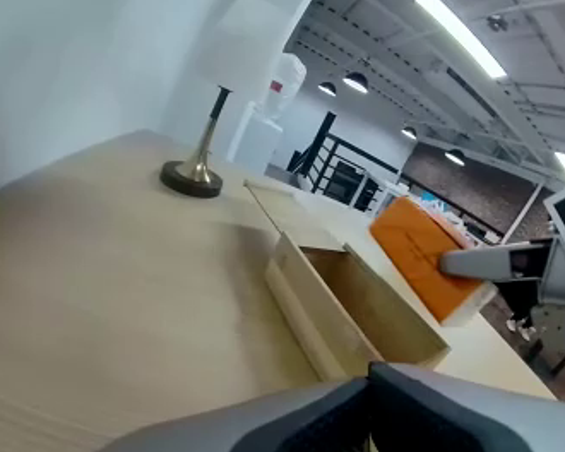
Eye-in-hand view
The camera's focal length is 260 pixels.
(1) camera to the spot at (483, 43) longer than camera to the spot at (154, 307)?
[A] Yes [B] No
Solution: [A]
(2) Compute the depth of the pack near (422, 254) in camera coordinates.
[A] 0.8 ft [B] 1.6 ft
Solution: [A]
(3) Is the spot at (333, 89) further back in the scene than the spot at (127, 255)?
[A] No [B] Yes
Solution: [B]
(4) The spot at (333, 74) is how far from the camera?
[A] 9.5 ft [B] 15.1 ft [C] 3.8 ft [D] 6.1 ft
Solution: [B]
